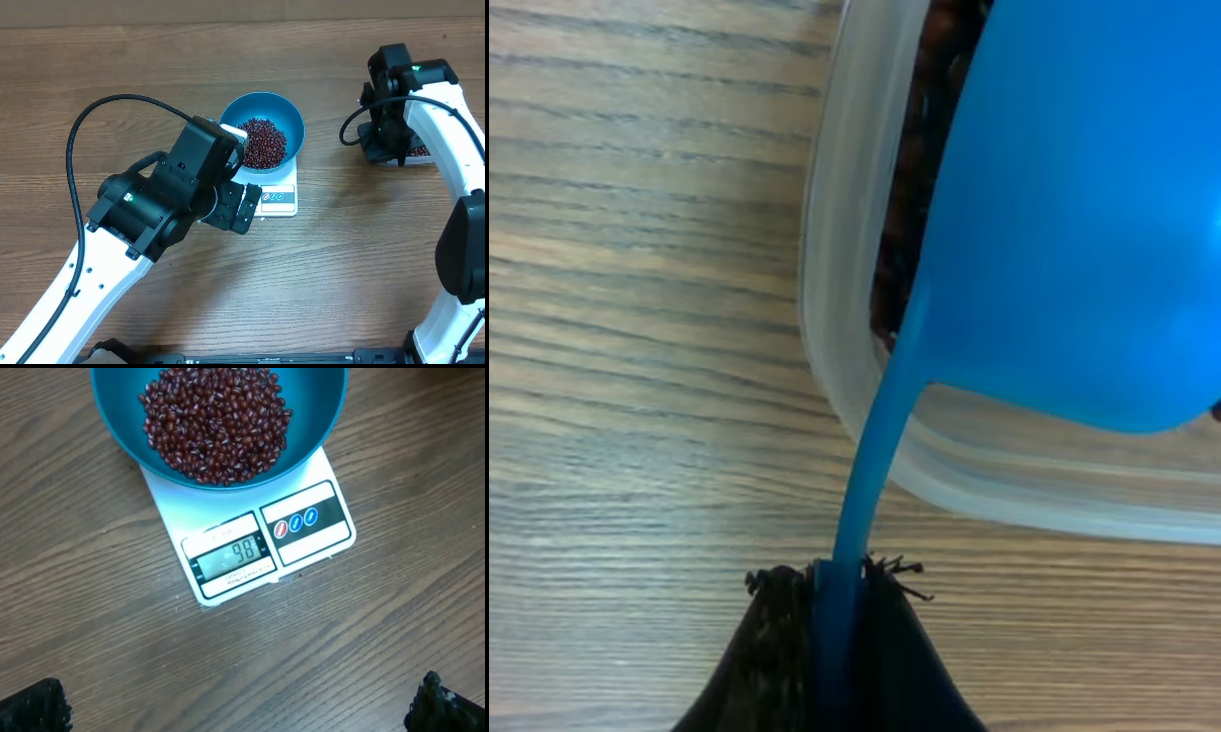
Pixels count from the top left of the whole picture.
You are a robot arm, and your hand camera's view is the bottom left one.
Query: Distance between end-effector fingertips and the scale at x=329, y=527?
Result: 24.9 cm.
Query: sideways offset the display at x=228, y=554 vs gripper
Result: Left 1.5 cm.
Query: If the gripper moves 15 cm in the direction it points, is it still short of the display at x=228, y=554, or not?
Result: Yes.
